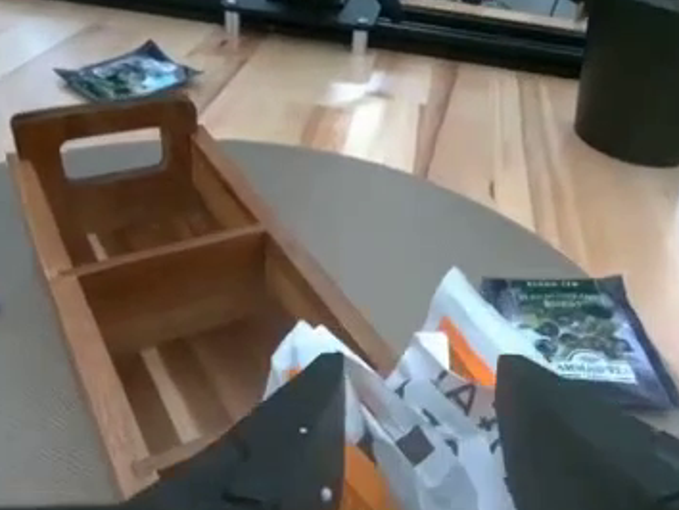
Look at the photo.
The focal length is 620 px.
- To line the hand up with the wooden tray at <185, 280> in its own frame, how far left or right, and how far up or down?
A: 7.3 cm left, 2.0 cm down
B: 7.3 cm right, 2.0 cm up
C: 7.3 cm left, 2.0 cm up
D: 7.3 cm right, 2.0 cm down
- A
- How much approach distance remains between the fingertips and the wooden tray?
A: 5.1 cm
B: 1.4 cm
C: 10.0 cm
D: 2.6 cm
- C
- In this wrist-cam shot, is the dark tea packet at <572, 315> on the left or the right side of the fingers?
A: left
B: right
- B
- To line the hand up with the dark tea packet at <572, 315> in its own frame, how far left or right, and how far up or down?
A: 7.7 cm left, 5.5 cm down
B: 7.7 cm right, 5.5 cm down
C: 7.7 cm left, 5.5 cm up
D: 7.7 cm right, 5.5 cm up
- B
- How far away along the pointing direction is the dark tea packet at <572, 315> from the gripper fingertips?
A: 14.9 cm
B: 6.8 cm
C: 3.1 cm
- A
